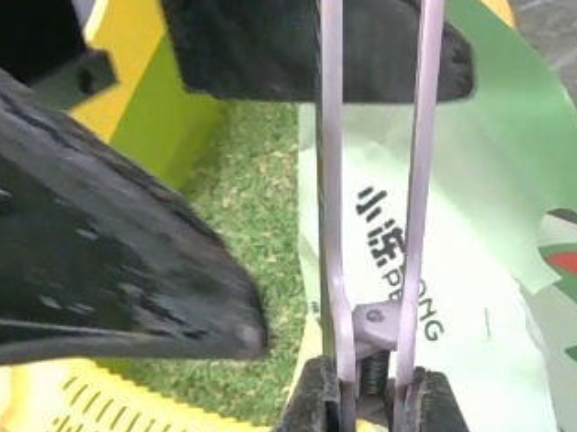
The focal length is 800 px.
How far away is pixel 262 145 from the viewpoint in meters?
0.575

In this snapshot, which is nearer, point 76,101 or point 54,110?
point 54,110

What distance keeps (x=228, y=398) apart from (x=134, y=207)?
0.415 meters

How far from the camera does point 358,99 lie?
182 millimetres

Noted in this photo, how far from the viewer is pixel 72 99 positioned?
19.4 cm

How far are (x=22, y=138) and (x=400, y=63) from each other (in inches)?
3.72

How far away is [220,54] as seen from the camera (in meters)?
0.197

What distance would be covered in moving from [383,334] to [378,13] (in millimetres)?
74

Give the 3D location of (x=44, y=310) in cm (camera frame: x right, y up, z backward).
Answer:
(-3.2, -1.3, -11.3)

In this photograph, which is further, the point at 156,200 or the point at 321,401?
the point at 321,401

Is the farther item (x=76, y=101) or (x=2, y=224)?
(x=76, y=101)

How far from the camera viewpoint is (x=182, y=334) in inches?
4.13

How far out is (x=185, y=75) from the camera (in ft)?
0.672

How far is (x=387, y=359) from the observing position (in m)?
0.137

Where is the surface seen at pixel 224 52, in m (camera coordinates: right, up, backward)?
(-0.014, 0.038, -0.196)

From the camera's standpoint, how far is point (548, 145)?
0.727 ft

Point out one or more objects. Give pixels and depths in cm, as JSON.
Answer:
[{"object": "litter box", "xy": [90, 403], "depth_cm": 47.1}]

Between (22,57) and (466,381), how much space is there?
0.148m
